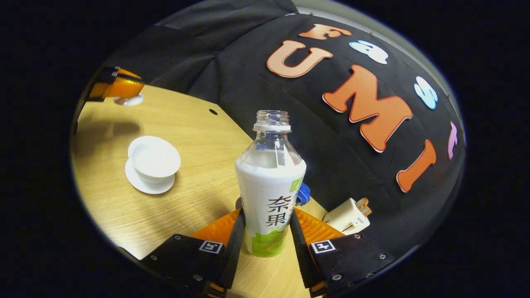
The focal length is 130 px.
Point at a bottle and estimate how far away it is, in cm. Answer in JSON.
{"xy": [269, 164], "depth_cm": 8.5}
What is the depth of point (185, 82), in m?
0.644
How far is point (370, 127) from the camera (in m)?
0.383
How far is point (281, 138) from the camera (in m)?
0.097
